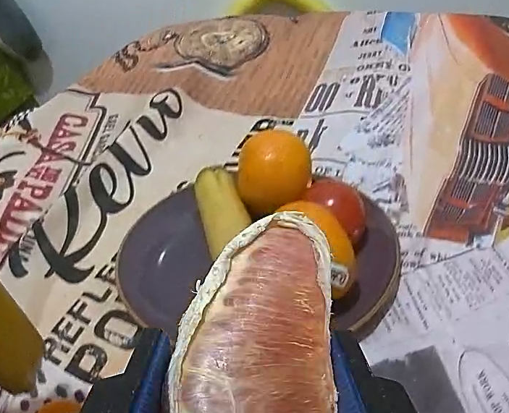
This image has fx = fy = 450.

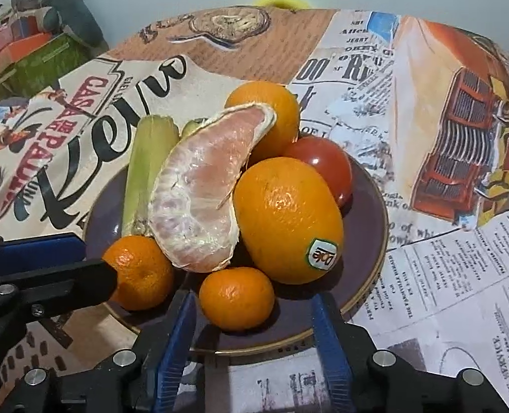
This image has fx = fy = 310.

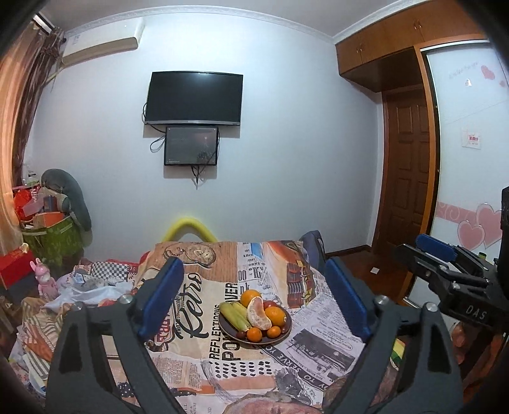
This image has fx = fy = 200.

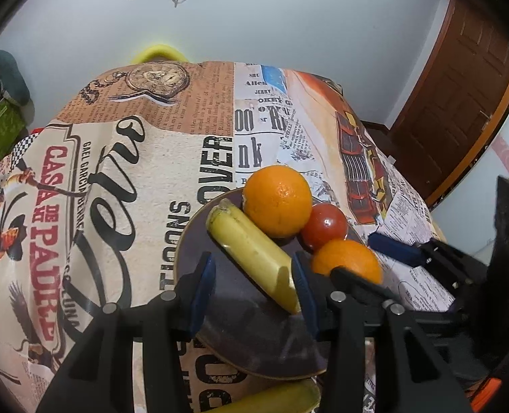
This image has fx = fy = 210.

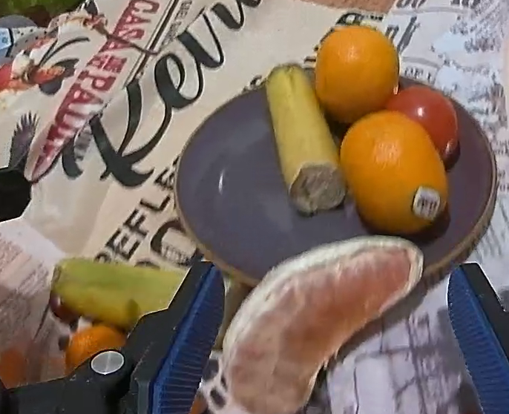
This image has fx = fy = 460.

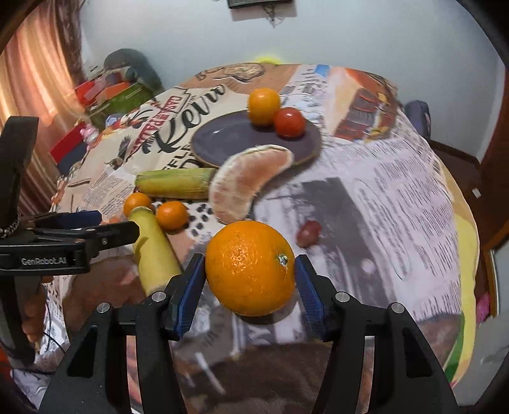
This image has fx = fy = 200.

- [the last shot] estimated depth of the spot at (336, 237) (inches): 6.8
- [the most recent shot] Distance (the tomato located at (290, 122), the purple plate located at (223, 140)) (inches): 4.1
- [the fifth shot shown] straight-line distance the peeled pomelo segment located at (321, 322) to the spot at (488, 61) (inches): 9.9
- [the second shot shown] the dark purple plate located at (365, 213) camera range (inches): 7.3
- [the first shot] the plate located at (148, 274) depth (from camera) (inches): 11.9
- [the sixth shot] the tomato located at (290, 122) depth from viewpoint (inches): 10.3
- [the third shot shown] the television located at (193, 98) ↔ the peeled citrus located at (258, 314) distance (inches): 55.5
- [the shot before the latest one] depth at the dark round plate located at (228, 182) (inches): 11.2
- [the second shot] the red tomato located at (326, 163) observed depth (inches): 7.0
